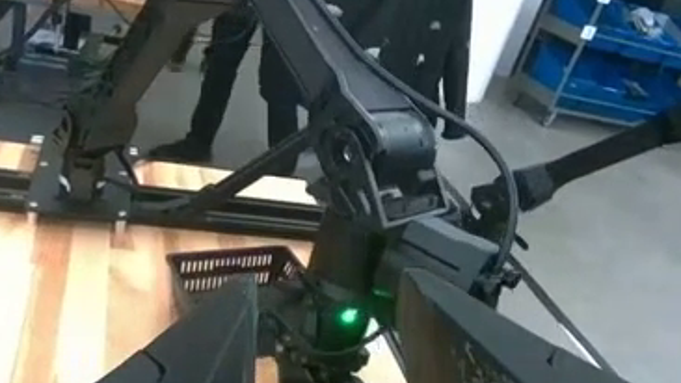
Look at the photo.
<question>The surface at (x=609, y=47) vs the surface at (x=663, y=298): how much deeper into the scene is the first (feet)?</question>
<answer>7.0 feet.</answer>
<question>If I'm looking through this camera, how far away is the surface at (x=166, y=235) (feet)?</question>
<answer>2.5 feet.</answer>
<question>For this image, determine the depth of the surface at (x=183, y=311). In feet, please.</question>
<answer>2.1 feet.</answer>
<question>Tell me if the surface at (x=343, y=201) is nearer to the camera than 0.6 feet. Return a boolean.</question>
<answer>False</answer>
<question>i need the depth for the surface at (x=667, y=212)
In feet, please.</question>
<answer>13.9 feet.</answer>
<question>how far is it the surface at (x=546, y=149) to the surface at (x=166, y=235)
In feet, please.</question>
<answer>14.0 feet.</answer>
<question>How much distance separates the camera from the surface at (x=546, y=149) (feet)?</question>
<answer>15.2 feet.</answer>
